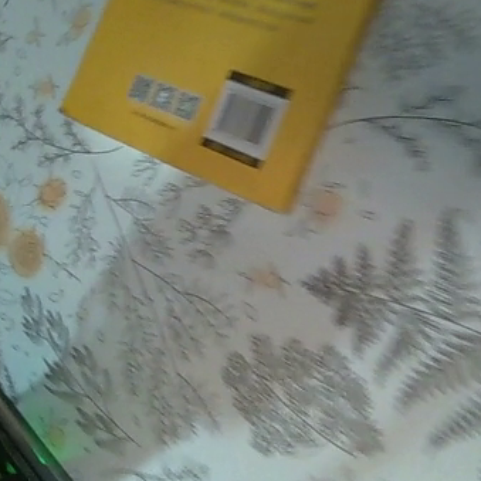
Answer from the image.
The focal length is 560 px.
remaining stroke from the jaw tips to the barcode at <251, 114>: 17.7 centimeters
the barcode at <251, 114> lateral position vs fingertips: 0.4 centimeters right
